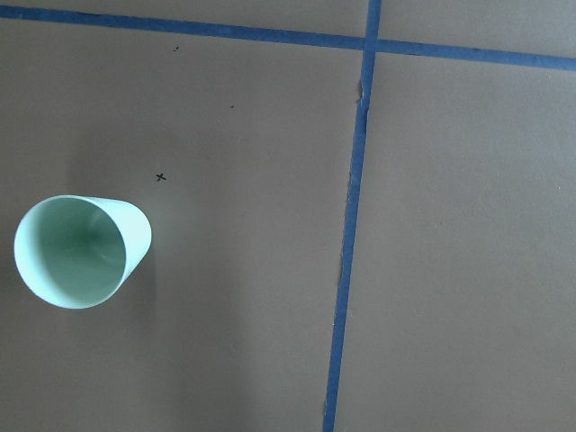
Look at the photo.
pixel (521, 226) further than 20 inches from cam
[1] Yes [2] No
[2] No

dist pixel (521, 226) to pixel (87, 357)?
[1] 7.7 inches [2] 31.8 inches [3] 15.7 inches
[3] 15.7 inches

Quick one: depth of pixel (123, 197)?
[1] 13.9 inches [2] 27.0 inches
[1] 13.9 inches

